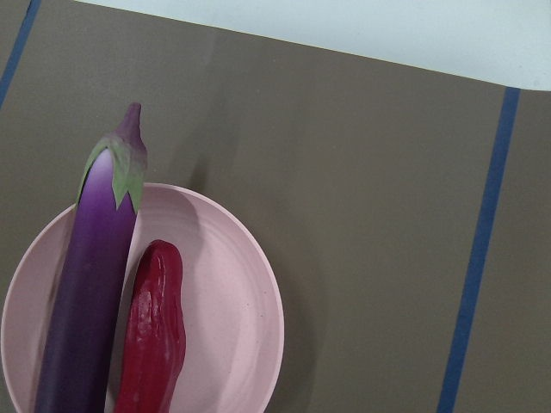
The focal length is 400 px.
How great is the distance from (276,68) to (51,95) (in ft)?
0.63

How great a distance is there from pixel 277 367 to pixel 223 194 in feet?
0.43

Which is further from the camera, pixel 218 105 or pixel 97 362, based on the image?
pixel 218 105

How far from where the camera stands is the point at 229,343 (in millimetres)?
282

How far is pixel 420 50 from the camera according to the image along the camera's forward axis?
0.33 m

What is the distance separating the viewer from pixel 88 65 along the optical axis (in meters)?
0.33

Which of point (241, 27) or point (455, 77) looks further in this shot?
point (241, 27)

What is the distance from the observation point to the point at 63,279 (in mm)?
247

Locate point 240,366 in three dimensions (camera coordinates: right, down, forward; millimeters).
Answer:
(-24, 110, 278)

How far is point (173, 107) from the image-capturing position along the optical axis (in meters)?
0.32

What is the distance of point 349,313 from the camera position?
0.28m

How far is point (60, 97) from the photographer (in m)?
0.33

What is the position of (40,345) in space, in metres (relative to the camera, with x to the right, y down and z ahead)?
(-0.172, 0.101, 0.291)

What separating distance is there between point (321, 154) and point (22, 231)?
245 millimetres

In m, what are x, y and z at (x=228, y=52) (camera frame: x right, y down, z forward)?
(-0.038, -0.126, 0.322)

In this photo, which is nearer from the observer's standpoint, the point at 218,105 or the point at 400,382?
the point at 400,382

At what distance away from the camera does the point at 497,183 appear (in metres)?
0.28

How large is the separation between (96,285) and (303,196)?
151 mm

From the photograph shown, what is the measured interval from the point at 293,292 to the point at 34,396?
0.19 meters

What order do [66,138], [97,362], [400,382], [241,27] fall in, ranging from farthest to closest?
[241,27] > [66,138] > [400,382] > [97,362]

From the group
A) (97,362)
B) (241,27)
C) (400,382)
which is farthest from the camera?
(241,27)

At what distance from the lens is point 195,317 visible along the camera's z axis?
0.941 ft

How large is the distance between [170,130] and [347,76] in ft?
0.47
